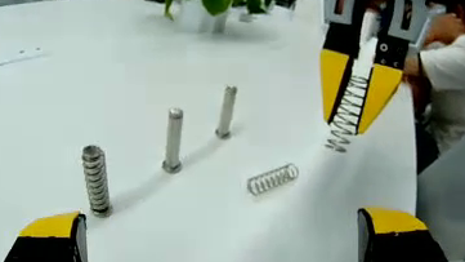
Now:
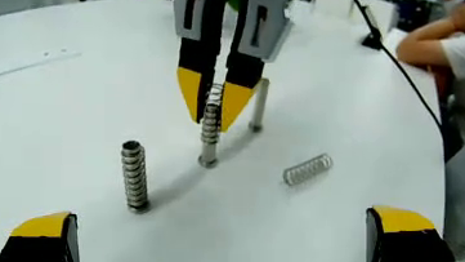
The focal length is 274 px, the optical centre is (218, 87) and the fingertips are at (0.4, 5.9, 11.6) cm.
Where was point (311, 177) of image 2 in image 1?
[276, 187]
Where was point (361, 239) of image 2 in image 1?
[346, 242]
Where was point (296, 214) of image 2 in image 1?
[264, 222]
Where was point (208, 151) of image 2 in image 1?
[172, 156]
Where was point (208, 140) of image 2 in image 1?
[172, 144]
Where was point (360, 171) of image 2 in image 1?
[327, 181]
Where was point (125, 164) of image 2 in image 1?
[86, 168]
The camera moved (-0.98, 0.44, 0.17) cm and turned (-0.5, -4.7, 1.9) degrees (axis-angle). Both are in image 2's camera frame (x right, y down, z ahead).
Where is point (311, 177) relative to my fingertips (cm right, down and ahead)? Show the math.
Match in image 1: (276, 187)
Lens distortion: too large to triangulate
Estimated depth ~ 23.5 cm
Right of the camera ~ 8.7 cm
Down from the camera ~ 8.4 cm
Offset = (right, down, depth) - fingertips = (8.7, 8.4, 23.5) - (0.4, 5.9, 11.6) = (8.3, 2.5, 11.9) cm
Would the fingertips close on that exact spot? no
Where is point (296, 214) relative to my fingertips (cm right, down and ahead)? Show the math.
Match in image 1: (264, 222)
Lens distortion: too large to triangulate
Estimated depth ~ 19.3 cm
Right of the camera ~ 6.2 cm
Down from the camera ~ 10.0 cm
Offset = (right, down, depth) - fingertips = (6.2, 10.0, 19.3) - (0.4, 5.9, 11.6) = (5.8, 4.1, 7.7) cm
Would the fingertips close on that exact spot? no
